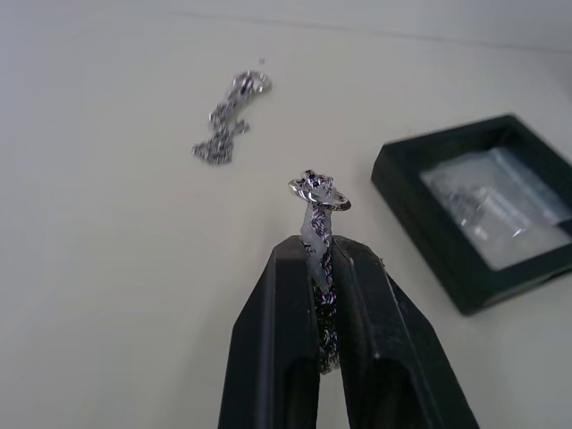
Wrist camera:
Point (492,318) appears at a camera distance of 12.0 cm.
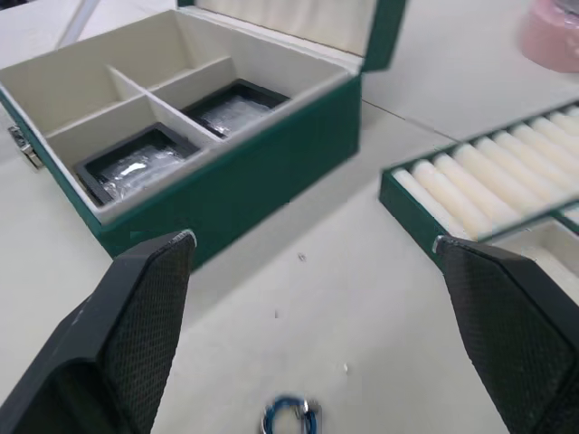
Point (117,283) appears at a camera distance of 6.6 cm.
